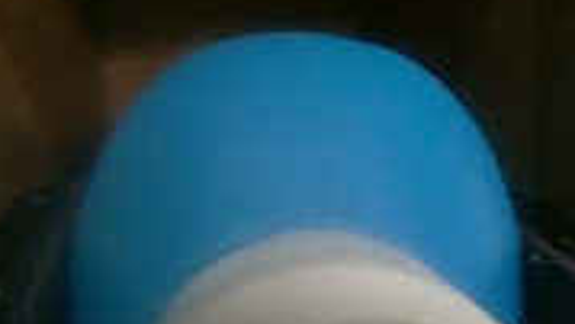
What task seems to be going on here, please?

The camera seems to have been brought up close to a rounded container with a lid, perhaps to pick it up, though no grip is visible.

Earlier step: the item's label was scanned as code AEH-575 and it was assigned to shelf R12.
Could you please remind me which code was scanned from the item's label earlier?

The code scanned from the label was AEH-575.

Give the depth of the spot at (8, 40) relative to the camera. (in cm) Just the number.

12.6

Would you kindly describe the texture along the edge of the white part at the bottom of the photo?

Its edge has fine ridges, visible on the left side of the curve.

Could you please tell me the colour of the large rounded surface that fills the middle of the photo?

Bright blue

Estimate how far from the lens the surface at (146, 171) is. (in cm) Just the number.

8.0

